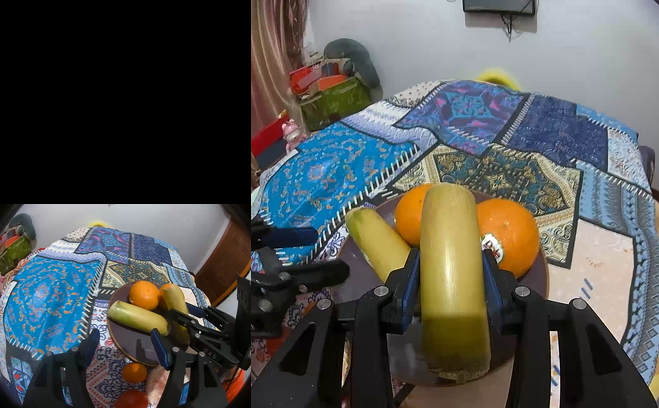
Question: How far is the patchwork cloth located at [52, 298] from where the picture was taken?
Answer: 144 mm

Question: Straight-line distance, the patchwork cloth located at [52, 298] to the dark round plate located at [125, 343]?
Answer: 159 mm

Question: Does the surface at [149, 225] or the surface at [103, 341] sit farther from the camera?
Answer: The surface at [149, 225]

